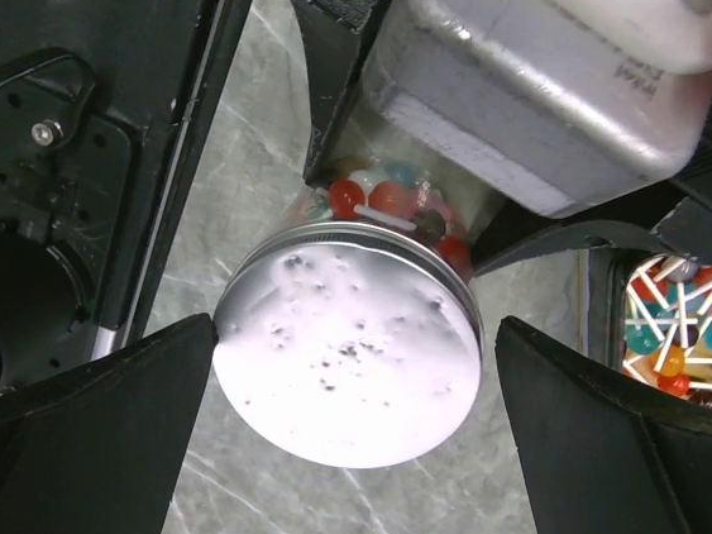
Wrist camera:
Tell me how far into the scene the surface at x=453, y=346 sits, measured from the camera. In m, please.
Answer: Approx. 0.143 metres
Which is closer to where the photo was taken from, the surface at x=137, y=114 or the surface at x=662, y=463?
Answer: The surface at x=662, y=463
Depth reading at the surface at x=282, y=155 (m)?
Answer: Approx. 0.228 metres
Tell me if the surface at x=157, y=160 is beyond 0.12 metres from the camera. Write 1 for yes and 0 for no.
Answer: 1
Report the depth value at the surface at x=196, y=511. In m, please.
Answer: Approx. 0.346 metres
